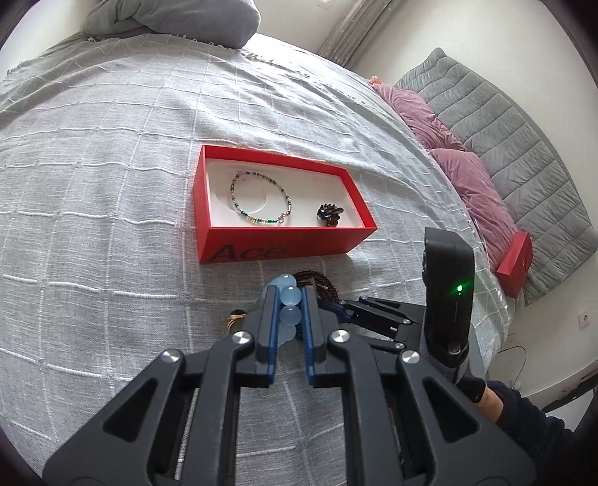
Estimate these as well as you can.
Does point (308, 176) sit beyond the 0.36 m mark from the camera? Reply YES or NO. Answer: NO
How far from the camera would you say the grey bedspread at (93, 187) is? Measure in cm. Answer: 17.0 cm
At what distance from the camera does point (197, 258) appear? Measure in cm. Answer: 19.1 cm
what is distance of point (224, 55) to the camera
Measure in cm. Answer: 48.1 cm
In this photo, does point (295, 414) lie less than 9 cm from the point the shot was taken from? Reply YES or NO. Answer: NO
